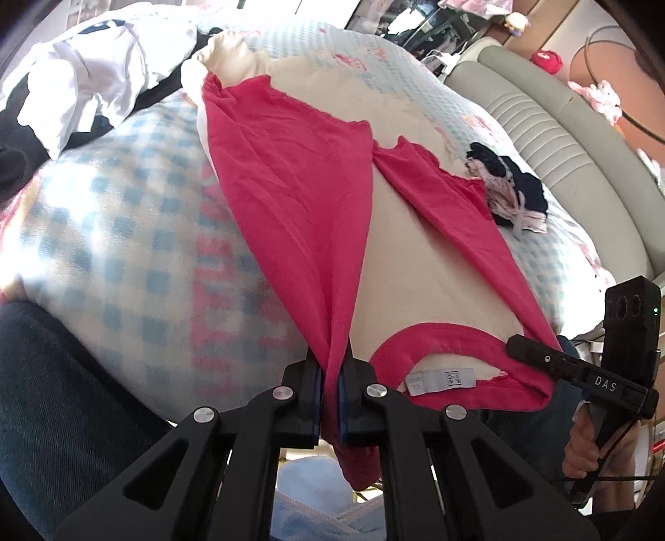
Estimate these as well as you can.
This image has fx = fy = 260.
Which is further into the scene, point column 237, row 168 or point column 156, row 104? Point column 156, row 104.
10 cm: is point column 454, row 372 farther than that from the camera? Yep.
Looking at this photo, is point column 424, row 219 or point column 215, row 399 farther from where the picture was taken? Point column 424, row 219.
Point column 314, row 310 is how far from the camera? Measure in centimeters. 11.8 cm.
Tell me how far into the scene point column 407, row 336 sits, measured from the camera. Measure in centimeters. 16.8 cm.
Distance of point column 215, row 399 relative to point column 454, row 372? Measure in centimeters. 16.6 cm.
